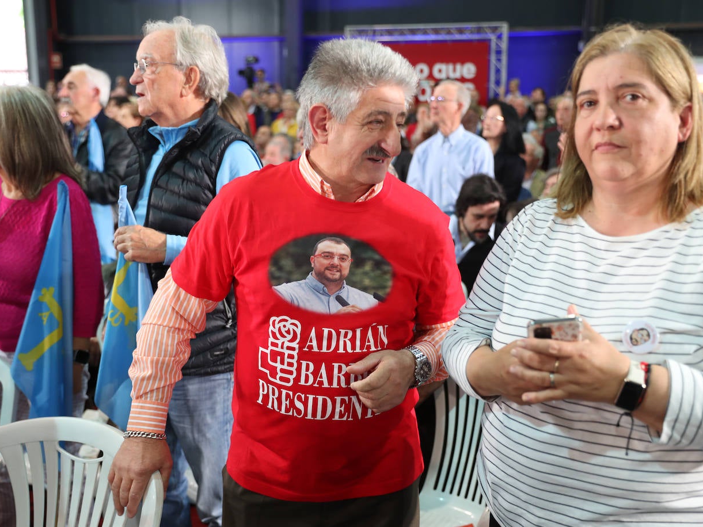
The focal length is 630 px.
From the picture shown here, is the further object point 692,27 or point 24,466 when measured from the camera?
point 692,27

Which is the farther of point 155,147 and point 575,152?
point 155,147

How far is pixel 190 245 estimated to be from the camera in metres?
1.29

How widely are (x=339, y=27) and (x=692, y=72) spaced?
42.0ft

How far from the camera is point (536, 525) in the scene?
41.7 inches

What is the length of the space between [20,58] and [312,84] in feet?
45.1

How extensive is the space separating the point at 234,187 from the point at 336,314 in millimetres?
331

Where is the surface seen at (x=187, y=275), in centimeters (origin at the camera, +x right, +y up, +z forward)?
(-33, -3, 127)

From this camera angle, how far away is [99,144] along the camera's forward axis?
3840 millimetres

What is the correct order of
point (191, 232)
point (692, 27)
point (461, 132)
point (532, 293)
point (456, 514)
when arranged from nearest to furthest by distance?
point (532, 293), point (191, 232), point (456, 514), point (461, 132), point (692, 27)

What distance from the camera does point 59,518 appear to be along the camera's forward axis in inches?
57.0

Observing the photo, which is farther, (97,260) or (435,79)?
(435,79)

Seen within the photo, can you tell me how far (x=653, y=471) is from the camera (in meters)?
0.94

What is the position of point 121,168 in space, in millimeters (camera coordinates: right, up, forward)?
(-1310, 543, 3556)

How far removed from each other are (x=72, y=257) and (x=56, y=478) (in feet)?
2.71

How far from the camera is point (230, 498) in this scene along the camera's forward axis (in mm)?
1322

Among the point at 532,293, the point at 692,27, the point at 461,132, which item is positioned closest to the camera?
the point at 532,293

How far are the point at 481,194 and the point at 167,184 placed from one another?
176 cm

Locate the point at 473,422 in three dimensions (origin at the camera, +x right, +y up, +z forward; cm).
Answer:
(41, -53, 209)

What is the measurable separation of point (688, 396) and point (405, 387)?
0.50 m

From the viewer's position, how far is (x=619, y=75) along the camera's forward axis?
3.21ft

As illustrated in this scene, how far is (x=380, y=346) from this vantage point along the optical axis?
122 cm

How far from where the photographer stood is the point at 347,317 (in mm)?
1191
